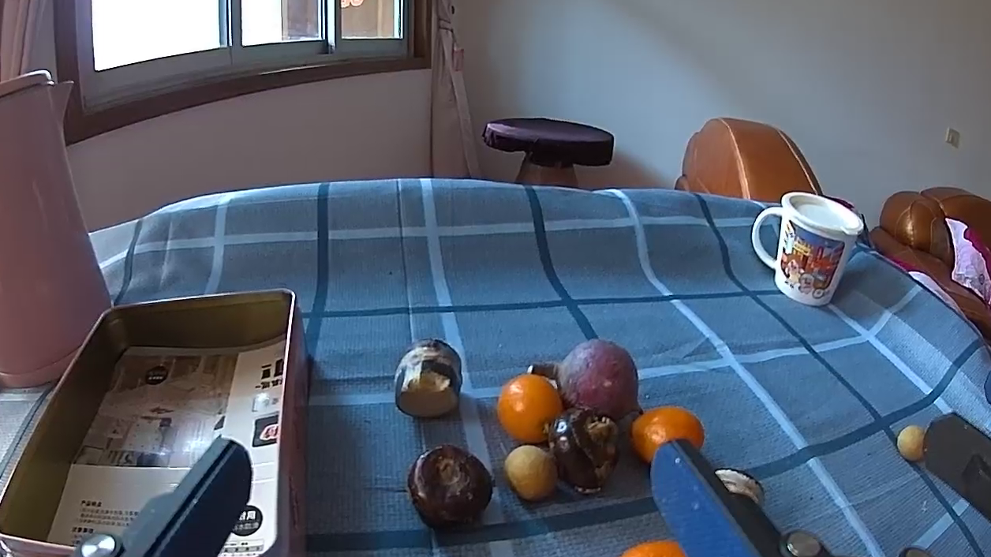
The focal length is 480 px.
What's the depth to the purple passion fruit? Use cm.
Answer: In this image, the depth of the purple passion fruit is roughly 25.0 cm.
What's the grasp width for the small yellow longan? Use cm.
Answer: Side to side, the width of the small yellow longan is about 2.5 cm.
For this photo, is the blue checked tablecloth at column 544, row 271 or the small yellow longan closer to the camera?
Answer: Checking the blue checked tablecloth against the small yellow longan, the one with less depth is the small yellow longan.
